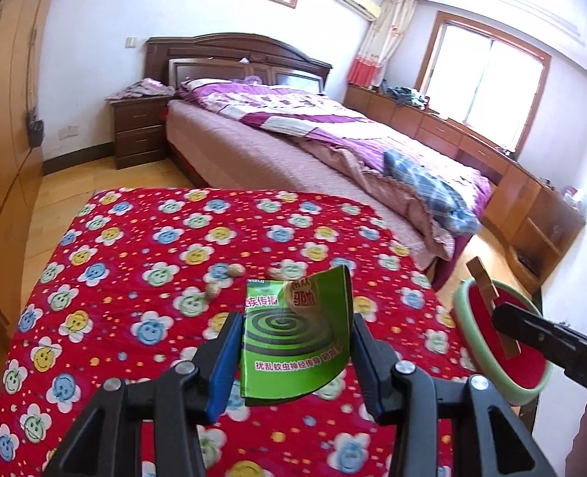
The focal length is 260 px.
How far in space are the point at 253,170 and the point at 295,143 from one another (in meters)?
0.285

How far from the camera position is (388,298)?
318 millimetres

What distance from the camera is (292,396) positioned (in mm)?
88

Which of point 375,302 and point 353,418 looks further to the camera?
point 375,302

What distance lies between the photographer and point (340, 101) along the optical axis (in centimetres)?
317.4

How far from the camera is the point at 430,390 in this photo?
61 millimetres

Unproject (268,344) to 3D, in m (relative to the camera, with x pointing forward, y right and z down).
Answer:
(0.103, -0.011, 0.045)

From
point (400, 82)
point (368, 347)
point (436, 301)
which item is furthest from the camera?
point (400, 82)

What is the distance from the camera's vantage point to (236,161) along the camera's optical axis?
1.040m

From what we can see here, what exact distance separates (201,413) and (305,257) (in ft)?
0.965

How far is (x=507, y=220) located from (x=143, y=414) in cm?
292.2

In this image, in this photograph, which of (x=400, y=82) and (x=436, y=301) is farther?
(x=400, y=82)

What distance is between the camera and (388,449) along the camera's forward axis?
0.160 m

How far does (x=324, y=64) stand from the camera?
2558 mm

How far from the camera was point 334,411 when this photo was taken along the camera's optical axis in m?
0.188

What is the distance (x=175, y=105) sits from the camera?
59.09 inches

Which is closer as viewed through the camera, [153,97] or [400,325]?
[400,325]

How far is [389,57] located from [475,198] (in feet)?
9.481

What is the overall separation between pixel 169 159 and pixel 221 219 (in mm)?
1718

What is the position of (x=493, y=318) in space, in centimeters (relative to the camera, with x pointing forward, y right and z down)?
(12.0, 12.4, 4.8)

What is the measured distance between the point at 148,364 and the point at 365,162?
86.9cm

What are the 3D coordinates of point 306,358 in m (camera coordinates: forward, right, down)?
(0.101, 0.005, 0.050)

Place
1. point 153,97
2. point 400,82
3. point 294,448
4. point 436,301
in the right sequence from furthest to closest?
point 400,82, point 153,97, point 436,301, point 294,448
